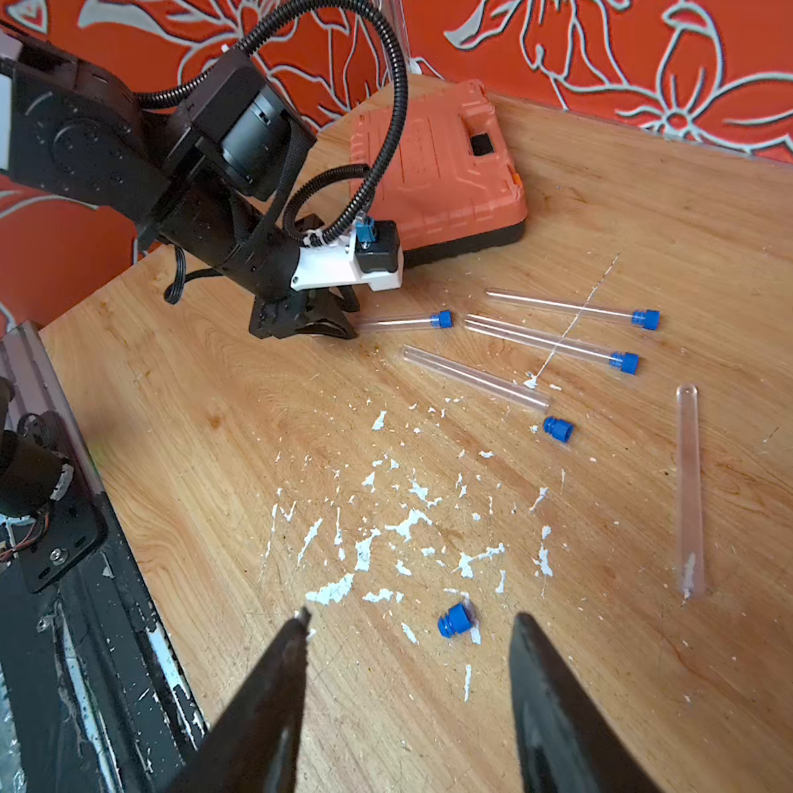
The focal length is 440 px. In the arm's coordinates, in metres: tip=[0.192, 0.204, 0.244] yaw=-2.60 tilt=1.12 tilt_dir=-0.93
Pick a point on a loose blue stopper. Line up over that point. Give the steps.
Loose blue stopper: pixel (454, 622)
Spot straight below the gripper: (488, 711)
Offset right in the picture ≈ -0.016 m
Offset up in the picture ≈ 0.045 m
Picture right, in the arm's axes = (cos(yaw), sin(yaw)) = (cos(-2.60), sin(-2.60)) = (-0.857, -0.516)
Picture up, in the arm's axes = (-sin(yaw), cos(yaw)) = (0.516, -0.857)
Move = offset right · picture right + offset up · picture up = -0.016 · (-0.857, -0.516) + 0.045 · (0.516, -0.857) = (0.037, -0.030) m
Target = tip + move = (0.192, 0.204) + (0.037, -0.030) = (0.229, 0.174) m
Distance to move = √(0.037² + (-0.030)²) = 0.048 m
Lined up to begin with (within 0.02 m)? 0.048 ≥ 0.02, so no
